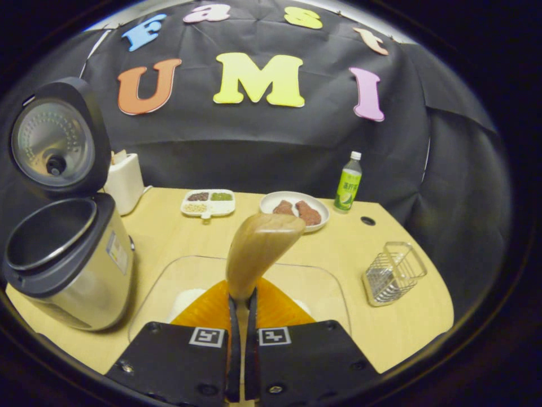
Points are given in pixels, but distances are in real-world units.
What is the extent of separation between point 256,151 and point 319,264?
50.2cm

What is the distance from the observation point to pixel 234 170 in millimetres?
682

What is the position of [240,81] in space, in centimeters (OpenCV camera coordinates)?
(-8.7, -52.7, 53.5)

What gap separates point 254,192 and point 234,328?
0.676 meters

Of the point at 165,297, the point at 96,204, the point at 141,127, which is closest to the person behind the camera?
the point at 96,204

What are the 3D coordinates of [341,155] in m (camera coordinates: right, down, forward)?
(0.302, -0.226, 0.697)

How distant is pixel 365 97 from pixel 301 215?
0.666m

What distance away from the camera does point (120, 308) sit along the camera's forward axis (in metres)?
0.140

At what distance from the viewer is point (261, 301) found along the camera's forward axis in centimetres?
9.9

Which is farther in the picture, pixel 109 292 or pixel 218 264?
pixel 218 264

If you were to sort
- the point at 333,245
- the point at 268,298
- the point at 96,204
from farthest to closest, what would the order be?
the point at 333,245
the point at 96,204
the point at 268,298

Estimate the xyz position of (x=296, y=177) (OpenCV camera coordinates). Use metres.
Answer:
(0.106, -0.117, 0.724)

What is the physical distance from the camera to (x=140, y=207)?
45.3 cm

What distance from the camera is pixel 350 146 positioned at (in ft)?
2.242

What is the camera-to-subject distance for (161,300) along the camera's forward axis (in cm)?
21.5

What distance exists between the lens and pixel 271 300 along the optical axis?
0.101 meters

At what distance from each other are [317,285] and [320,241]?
5.74 inches

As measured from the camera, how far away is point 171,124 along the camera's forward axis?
553mm

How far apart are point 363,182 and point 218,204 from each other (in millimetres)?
646

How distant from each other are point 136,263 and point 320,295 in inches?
14.25

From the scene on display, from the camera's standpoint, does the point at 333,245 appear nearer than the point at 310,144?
Yes

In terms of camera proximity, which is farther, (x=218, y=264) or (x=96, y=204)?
(x=218, y=264)

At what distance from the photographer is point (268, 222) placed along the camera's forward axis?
8.7 cm
